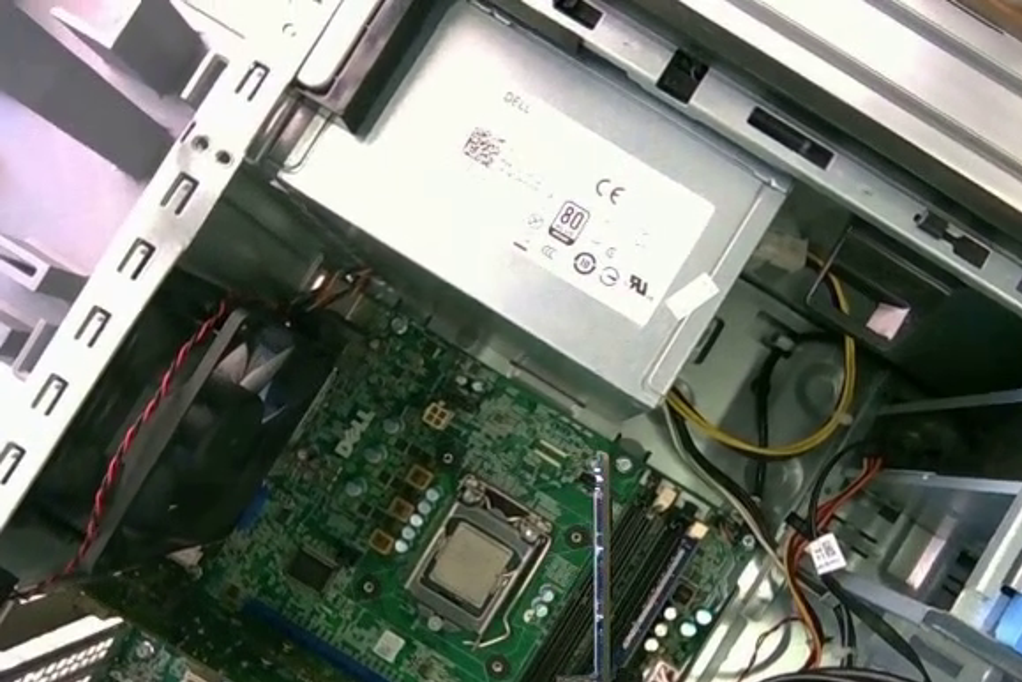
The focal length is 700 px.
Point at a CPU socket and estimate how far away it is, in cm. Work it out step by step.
Pixel: (488, 546)
Edge pixels: (446, 618), (513, 500)
Apparent span = √((513 − 446)² + (618 − 500)²) = 136 px
Actual span ≈ 6.6 cm
Depth = focal length × actual span / apparent span = 700 × 6.6 / 136 = 34.0 cm
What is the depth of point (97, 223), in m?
0.36
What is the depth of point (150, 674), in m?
0.34
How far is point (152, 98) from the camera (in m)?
0.35
